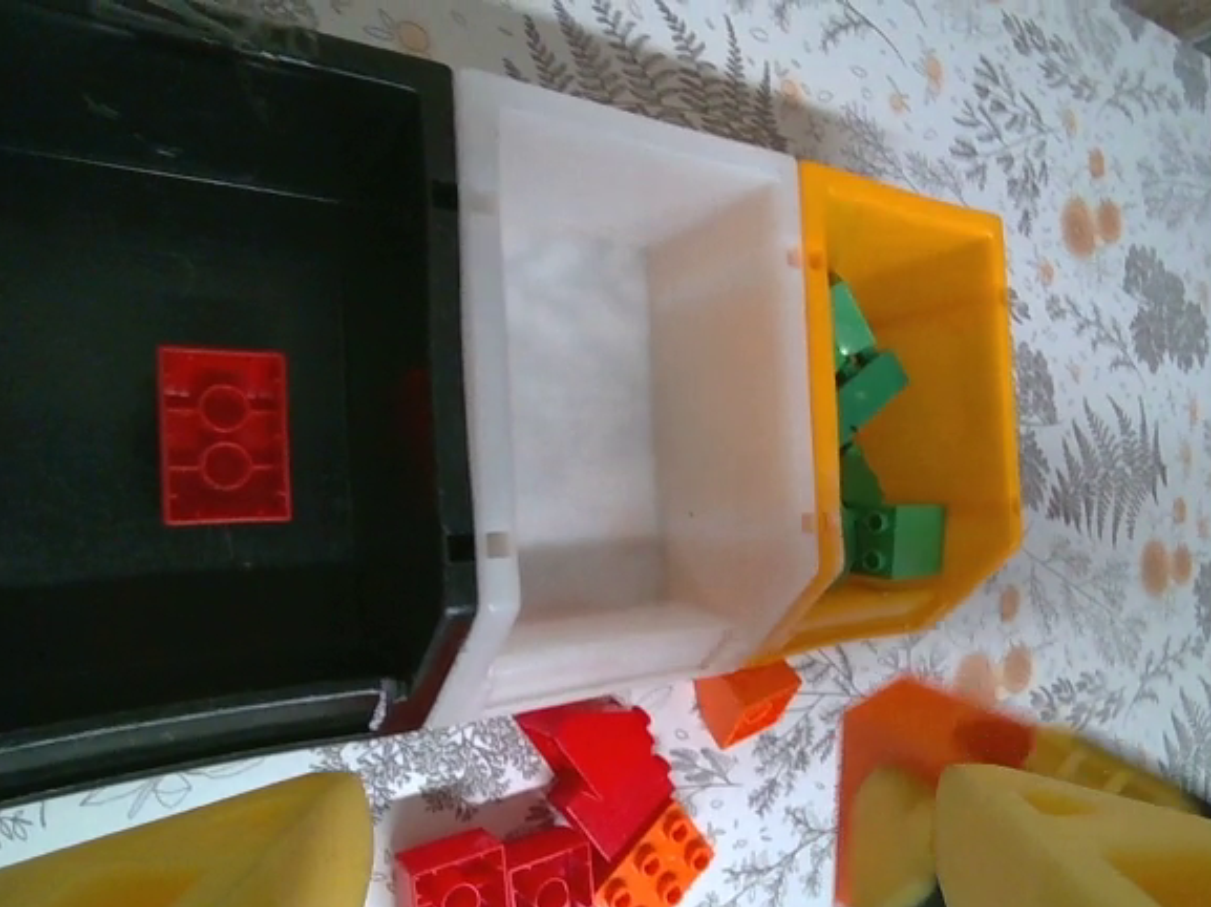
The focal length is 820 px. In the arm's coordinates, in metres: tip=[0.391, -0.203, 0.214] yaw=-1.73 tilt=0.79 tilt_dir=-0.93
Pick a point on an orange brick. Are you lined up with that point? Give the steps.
Orange brick: at (655, 876)
Spot straight below the gripper: (326, 675)
Offset right in the image ~ 0.124 m
Offset up in the image ~ -0.086 m
Image right, in the arm's axes = (cos(yaw), sin(yaw)) = (cos(-1.73), sin(-1.73)) = (-0.159, -0.987)
Image up, in the arm's axes = (-sin(yaw), cos(yaw)) = (0.987, -0.159)
Move = offset right * image right + offset up * image up = 0.124 * (-0.159, -0.987) + (-0.086) * (0.987, -0.159) = (-0.105, -0.109) m
Target = tip + move = (0.391, -0.203) + (-0.105, -0.109) = (0.286, -0.312) m
Distance to move = sqrt((-0.105)**2 + (-0.109)**2) = 0.151 m
Lined up (within 0.02 m)? 0.151 >= 0.02, so no
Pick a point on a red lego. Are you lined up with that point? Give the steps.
Red lego: at (221, 397)
Spot straight below the gripper: (326, 675)
Offset right in the image ~ -0.026 m
Offset up in the image ~ 0.077 m
Image right, in the arm's axes = (cos(yaw), sin(yaw)) = (cos(-1.73), sin(-1.73)) = (-0.159, -0.987)
Image up, in the arm's axes = (-sin(yaw), cos(yaw)) = (0.987, -0.159)
Move = offset right * image right + offset up * image up = -0.026 * (-0.159, -0.987) + 0.077 * (0.987, -0.159) = (0.080, 0.013) m
Target = tip + move = (0.391, -0.203) + (0.080, 0.013) = (0.471, -0.190) m
Distance to move = sqrt(0.080**2 + 0.013**2) = 0.081 m
Lined up (within 0.02 m)? 0.081 >= 0.02, so no
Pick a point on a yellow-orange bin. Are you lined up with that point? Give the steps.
Yellow-orange bin: at (920, 261)
Spot straight below the gripper: (326, 675)
Offset right in the image ~ 0.239 m
Offset up in the image ~ 0.159 m
Image right, in the arm's axes = (cos(yaw), sin(yaw)) = (cos(-1.73), sin(-1.73)) = (-0.159, -0.987)
Image up, in the arm's axes = (-sin(yaw), cos(yaw)) = (0.987, -0.159)
Move = offset right * image right + offset up * image up = 0.239 * (-0.159, -0.987) + 0.159 * (0.987, -0.159) = (0.119, -0.261) m
Target = tip + move = (0.391, -0.203) + (0.119, -0.261) = (0.510, -0.464) m
Distance to move = sqrt(0.119**2 + (-0.261)**2) = 0.287 m
Lined up (within 0.02 m)? 0.287 >= 0.02, so no
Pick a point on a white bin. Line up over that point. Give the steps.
White bin: at (636, 305)
Spot straight below the gripper: (326, 675)
Offset right in the image ~ 0.125 m
Offset up in the image ~ 0.134 m
Image right, in the arm's axes = (cos(yaw), sin(yaw)) = (cos(-1.73), sin(-1.73)) = (-0.159, -0.987)
Image up, in the arm's axes = (-sin(yaw), cos(yaw)) = (0.987, -0.159)
Move = offset right * image right + offset up * image up = 0.125 * (-0.159, -0.987) + 0.134 * (0.987, -0.159) = (0.112, -0.145) m
Target = tip + move = (0.391, -0.203) + (0.112, -0.145) = (0.503, -0.348) m
Distance to move = sqrt(0.112**2 + (-0.145)**2) = 0.183 m
Lined up before the move (within 0.02 m)? 0.183 >= 0.02, so no
